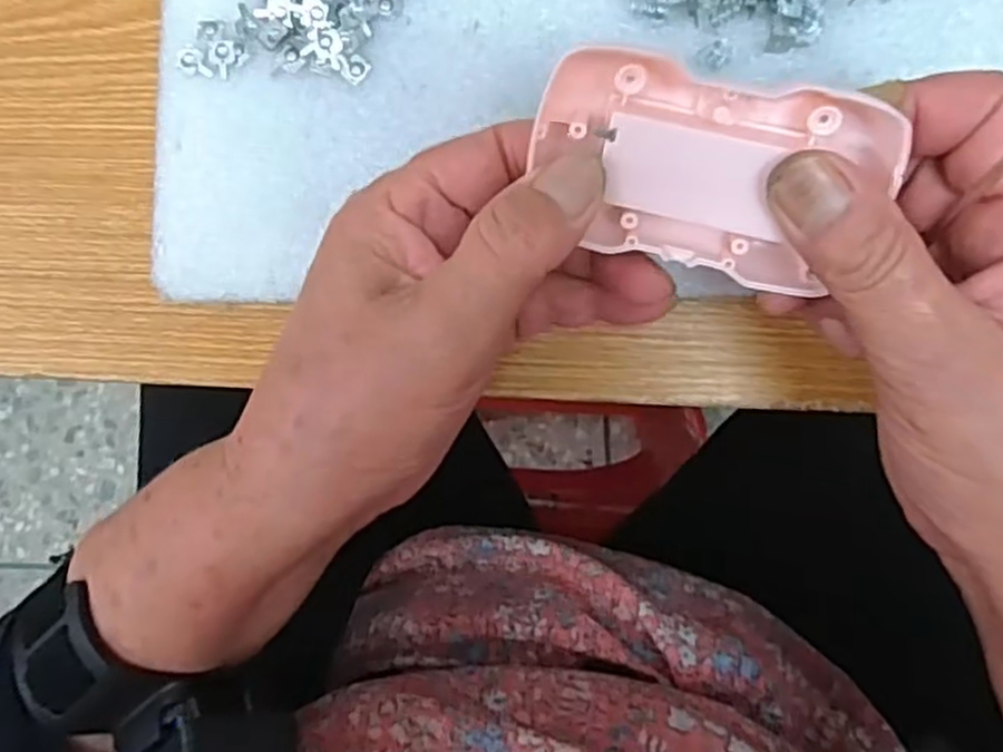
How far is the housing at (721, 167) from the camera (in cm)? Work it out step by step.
Edges: (532, 121), (899, 191)
Actual size: about 9.6 cm
Apparent size = sqrt((899 - 532)^2 + (191 - 121)^2) = 374 px
Focal length: about 810 px
Depth = focal length * actual size / apparent size = 810 * 9.6 / 374 = 20.8 cm
